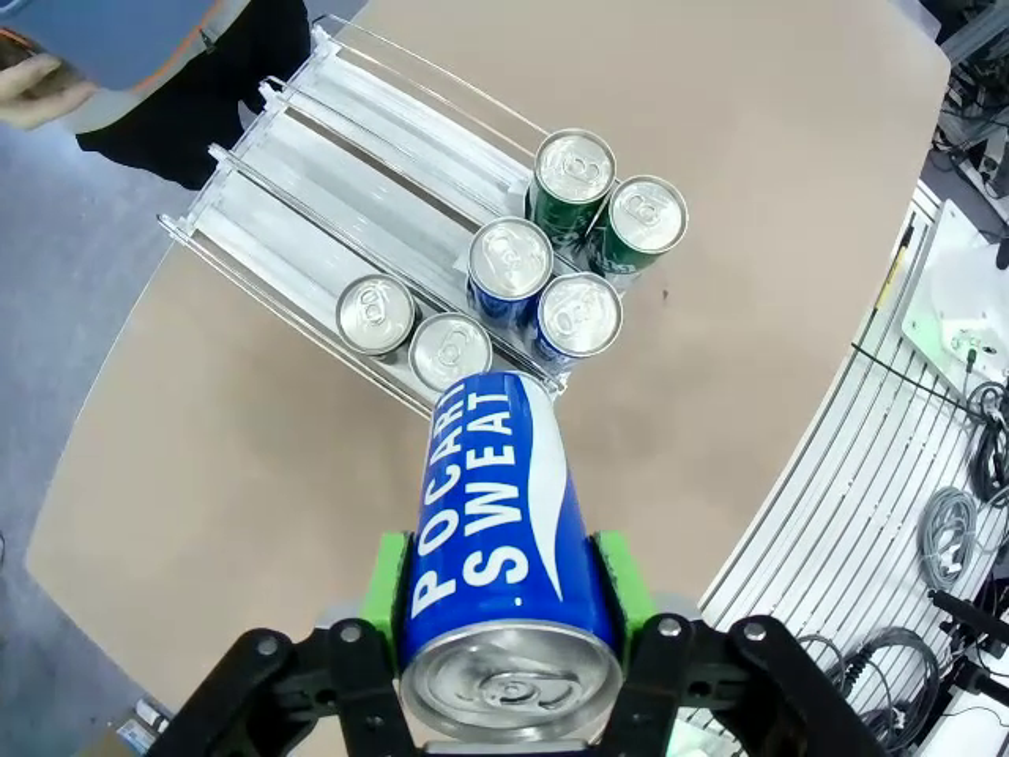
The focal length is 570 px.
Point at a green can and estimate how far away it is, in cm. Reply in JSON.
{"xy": [576, 166], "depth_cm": 34.0}
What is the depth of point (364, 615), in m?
0.113
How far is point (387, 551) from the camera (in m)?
0.136
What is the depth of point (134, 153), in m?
0.560
